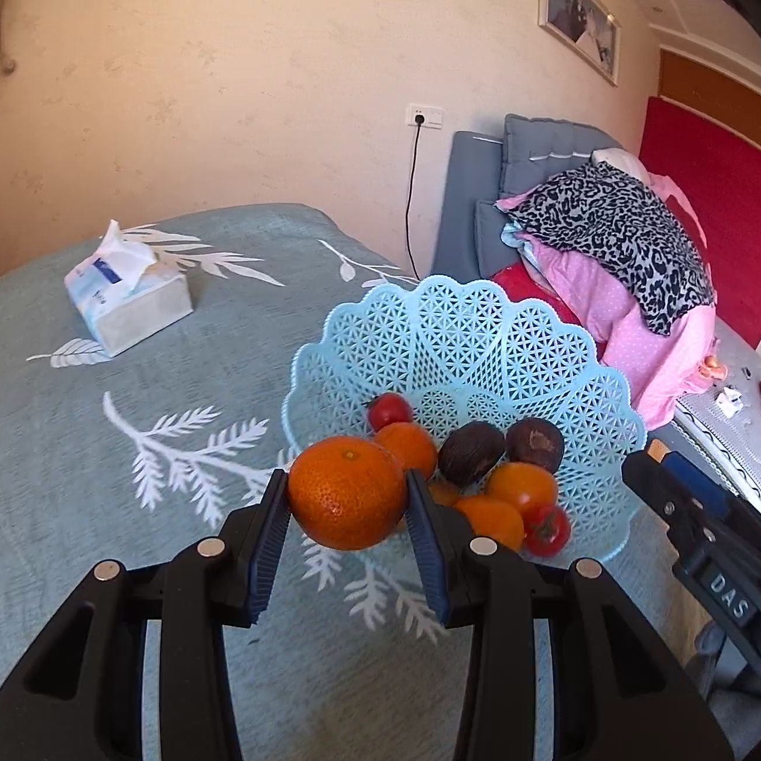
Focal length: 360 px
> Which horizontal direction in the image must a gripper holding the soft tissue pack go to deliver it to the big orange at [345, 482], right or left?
right
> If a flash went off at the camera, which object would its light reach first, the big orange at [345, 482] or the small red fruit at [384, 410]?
the big orange
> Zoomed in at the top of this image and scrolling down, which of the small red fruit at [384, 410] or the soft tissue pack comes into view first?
the soft tissue pack
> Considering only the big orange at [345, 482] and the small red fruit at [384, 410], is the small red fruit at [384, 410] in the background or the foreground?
the background
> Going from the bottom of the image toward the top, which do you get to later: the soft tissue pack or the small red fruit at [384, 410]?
the soft tissue pack
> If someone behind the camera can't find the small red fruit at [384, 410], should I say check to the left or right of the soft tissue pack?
right
